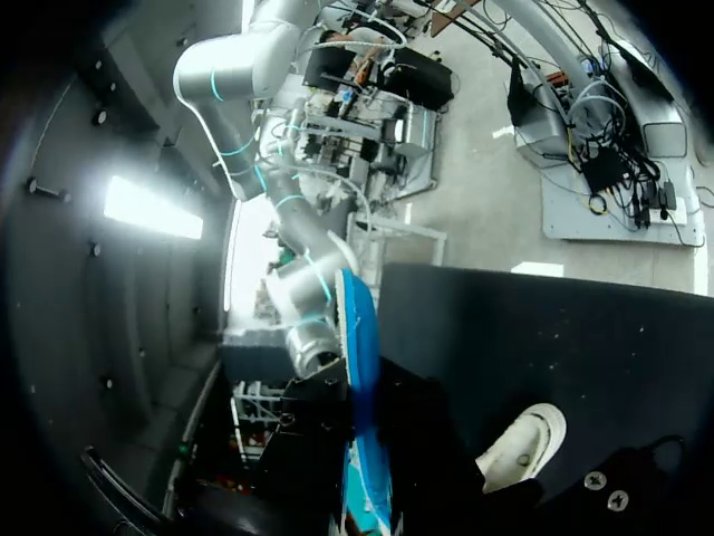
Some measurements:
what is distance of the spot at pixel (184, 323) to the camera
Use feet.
12.7

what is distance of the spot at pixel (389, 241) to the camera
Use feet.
7.4

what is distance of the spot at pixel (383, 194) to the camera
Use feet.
8.3

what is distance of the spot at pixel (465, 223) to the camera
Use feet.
4.6

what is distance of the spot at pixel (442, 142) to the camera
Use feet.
5.4

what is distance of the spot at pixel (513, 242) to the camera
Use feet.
3.4

